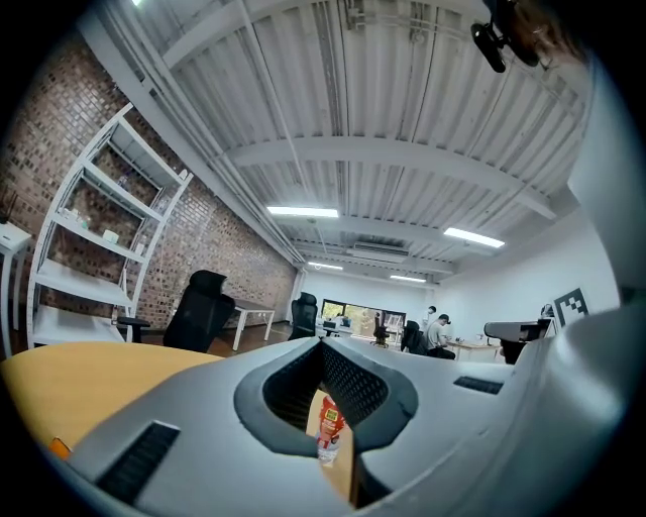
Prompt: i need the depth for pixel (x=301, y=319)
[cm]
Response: 188.6 cm

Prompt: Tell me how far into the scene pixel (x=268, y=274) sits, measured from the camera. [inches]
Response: 154.4 in

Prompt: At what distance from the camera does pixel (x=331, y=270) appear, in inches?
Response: 186.4 in

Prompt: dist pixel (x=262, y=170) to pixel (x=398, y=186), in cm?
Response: 198.3 cm

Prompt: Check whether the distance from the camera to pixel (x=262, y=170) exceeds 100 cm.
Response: Yes

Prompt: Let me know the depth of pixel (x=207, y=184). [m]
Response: 1.756 m

